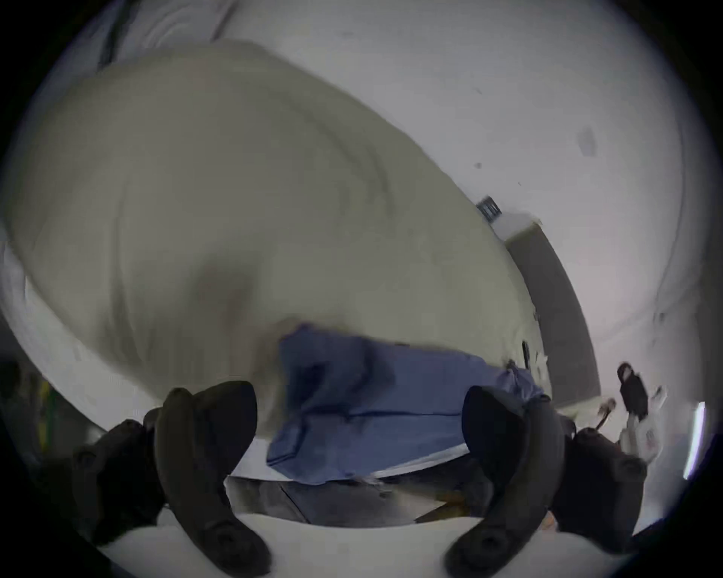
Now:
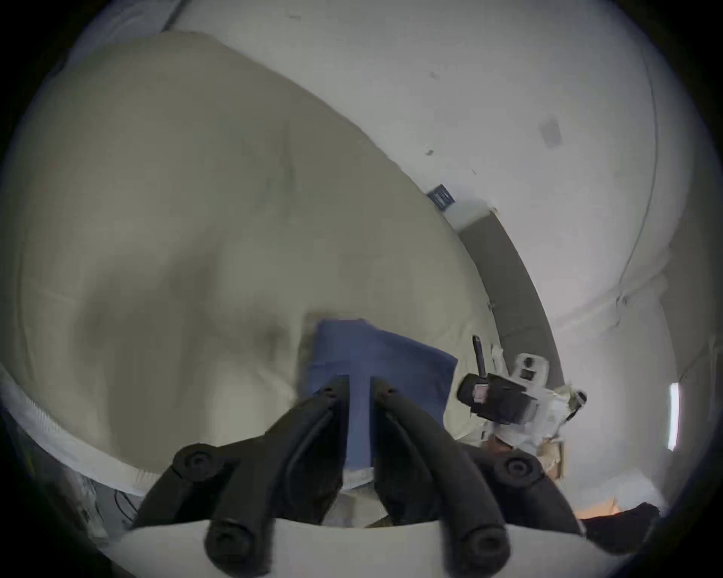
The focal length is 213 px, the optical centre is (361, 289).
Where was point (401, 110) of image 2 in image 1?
[451, 124]
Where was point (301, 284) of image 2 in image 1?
[405, 273]
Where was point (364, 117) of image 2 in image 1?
[417, 131]
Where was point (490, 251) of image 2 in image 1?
[535, 263]
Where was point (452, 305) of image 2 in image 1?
[505, 310]
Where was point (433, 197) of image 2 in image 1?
[482, 209]
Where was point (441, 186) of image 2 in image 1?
[489, 198]
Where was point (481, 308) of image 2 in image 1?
[527, 317]
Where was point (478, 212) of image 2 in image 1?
[524, 224]
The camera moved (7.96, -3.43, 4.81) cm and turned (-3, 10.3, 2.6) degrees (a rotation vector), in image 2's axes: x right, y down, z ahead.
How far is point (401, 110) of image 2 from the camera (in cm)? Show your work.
Same point in image 1: (451, 124)
Lens distortion: too large to triangulate
Estimated depth ~ 79.7 cm
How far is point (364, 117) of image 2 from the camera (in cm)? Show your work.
Same point in image 1: (417, 131)
Lens distortion: too large to triangulate
Estimated depth ~ 82.9 cm
